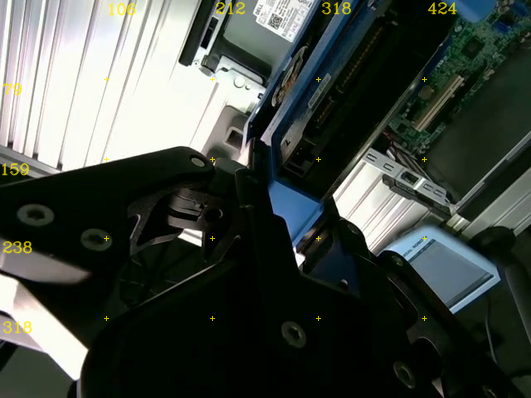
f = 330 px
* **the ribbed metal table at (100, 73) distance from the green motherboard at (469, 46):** 50.5 centimetres.
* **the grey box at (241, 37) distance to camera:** 29.5 centimetres.
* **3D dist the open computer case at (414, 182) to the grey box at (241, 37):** 23.1 centimetres.
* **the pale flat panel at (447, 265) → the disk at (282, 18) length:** 53.4 centimetres.
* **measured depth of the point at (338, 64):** 12.3 centimetres.
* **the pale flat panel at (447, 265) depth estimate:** 60.2 centimetres.
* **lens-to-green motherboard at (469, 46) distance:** 42.2 centimetres.
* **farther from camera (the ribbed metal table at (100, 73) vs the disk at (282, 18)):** The ribbed metal table.
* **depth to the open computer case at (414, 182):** 35.2 centimetres.
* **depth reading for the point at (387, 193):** 56.2 centimetres.
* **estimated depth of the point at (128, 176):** 8.9 centimetres.
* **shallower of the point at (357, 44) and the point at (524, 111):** The point at (357, 44).
